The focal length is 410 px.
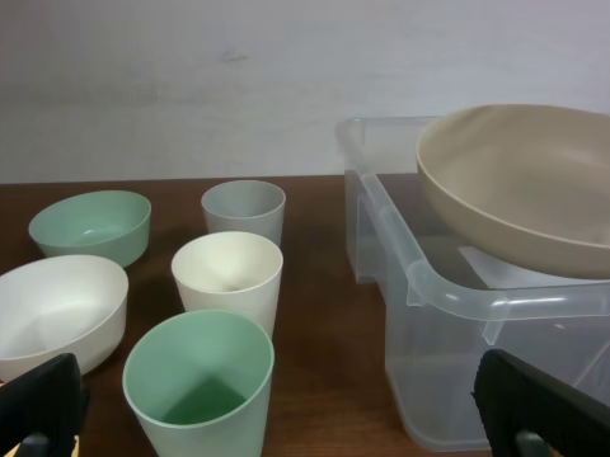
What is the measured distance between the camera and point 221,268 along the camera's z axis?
0.327 metres

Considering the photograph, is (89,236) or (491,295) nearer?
(491,295)

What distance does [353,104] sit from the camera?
58.0 centimetres

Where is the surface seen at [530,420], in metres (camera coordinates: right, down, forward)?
(0.042, 0.036, 0.079)

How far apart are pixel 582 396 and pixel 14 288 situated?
0.383 meters

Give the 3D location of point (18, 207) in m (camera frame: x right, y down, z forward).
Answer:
(-0.391, -0.029, 0.540)

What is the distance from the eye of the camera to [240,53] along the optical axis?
535mm

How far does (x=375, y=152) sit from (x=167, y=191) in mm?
317

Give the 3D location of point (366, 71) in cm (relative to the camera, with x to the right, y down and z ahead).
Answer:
(8.2, -21.1, 55.8)

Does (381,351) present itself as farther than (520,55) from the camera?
No

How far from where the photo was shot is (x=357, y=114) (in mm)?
587

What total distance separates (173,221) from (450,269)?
1.065 feet

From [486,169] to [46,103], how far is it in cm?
55.7

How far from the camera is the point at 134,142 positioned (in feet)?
1.913

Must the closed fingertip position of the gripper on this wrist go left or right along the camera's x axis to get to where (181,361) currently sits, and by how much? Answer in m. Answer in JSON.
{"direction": "left", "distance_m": 0.069}

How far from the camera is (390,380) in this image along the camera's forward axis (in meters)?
0.288

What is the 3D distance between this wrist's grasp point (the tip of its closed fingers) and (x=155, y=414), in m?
0.170

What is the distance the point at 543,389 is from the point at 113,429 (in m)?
0.278

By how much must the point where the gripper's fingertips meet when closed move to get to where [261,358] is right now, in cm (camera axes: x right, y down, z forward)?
(-2.0, 4.1, 14.1)

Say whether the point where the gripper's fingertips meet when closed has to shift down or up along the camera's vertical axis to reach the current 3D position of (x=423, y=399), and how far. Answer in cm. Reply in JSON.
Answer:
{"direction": "down", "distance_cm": 6.1}

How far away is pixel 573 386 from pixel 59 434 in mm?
240

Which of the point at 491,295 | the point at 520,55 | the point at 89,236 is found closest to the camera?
the point at 491,295

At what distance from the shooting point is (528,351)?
200 mm

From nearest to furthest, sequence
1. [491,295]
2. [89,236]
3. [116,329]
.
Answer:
1. [491,295]
2. [116,329]
3. [89,236]

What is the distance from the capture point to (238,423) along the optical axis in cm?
19.0

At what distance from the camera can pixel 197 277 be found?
31.2 cm
